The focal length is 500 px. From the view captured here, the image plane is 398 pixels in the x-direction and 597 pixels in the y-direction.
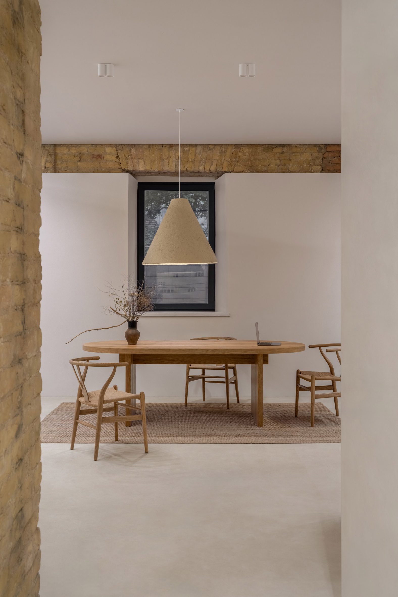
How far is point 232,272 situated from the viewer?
19.7 feet

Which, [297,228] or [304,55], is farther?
[297,228]

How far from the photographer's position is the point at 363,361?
5.48 ft

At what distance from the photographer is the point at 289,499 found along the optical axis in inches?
122

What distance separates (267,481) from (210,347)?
153cm

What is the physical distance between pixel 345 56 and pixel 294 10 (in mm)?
1497

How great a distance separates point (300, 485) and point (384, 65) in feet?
8.81

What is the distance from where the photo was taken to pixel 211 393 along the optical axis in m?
6.04

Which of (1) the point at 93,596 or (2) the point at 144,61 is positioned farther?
(2) the point at 144,61

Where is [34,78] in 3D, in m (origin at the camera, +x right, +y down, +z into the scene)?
(-0.63, -0.84, 1.89)

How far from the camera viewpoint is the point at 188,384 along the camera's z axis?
5562 millimetres

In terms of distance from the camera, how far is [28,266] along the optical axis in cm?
180

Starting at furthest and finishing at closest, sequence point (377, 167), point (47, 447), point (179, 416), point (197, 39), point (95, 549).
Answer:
point (179, 416), point (47, 447), point (197, 39), point (95, 549), point (377, 167)

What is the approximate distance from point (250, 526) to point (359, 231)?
5.97 feet

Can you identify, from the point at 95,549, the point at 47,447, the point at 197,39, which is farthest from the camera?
the point at 47,447

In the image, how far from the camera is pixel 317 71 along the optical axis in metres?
3.98

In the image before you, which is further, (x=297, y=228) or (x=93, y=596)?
(x=297, y=228)

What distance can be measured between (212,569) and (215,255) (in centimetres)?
438

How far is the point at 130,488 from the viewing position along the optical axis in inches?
129

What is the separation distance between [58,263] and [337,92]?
3597 millimetres

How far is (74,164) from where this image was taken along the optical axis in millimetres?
6023

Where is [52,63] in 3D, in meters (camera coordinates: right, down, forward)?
(-1.13, -1.82, 3.84)

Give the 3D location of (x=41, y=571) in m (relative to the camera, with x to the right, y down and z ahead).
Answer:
(-0.73, 1.26, 2.29)
